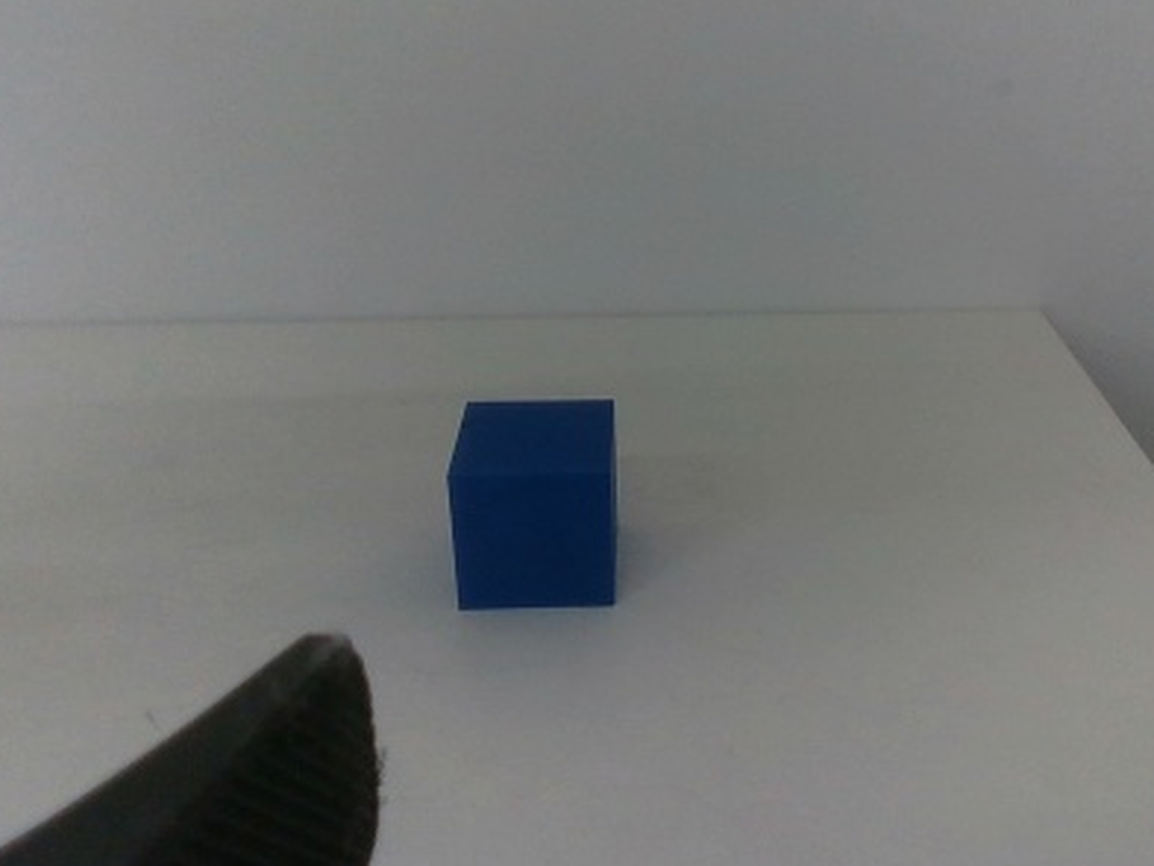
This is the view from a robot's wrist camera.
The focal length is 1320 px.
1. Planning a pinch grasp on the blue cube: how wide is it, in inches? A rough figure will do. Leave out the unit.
2
